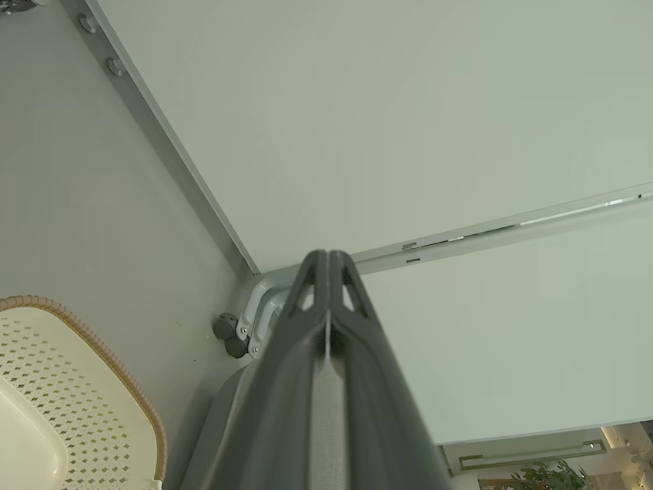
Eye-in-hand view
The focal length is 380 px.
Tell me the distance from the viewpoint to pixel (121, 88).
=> 30.1 inches
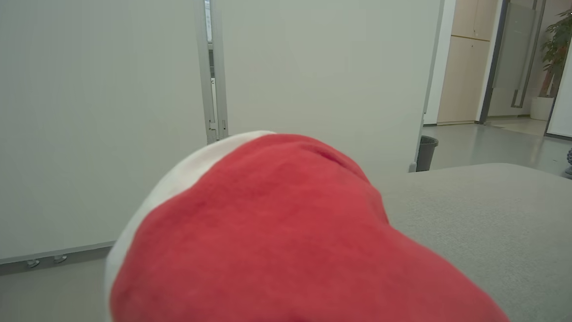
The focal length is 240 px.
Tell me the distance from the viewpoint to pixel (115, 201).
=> 33.5 inches
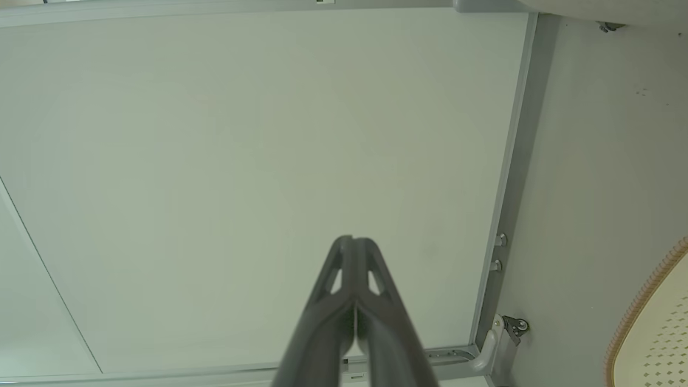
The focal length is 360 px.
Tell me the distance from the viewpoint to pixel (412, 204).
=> 35.2 inches
